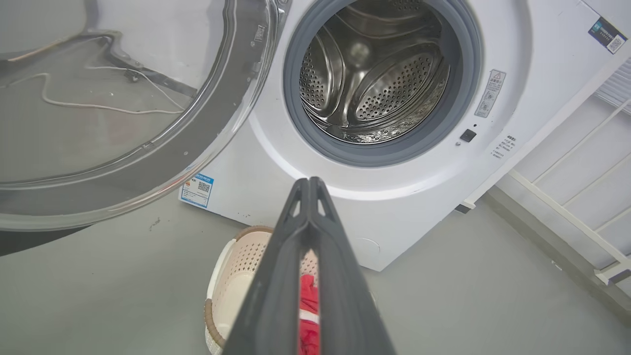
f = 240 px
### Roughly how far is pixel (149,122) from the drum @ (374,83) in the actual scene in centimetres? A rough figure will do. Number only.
67

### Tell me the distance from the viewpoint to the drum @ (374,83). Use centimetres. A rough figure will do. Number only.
78

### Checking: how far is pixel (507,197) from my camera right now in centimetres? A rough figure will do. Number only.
165

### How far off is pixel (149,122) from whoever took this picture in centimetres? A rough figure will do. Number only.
27

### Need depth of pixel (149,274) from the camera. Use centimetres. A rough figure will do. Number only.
50

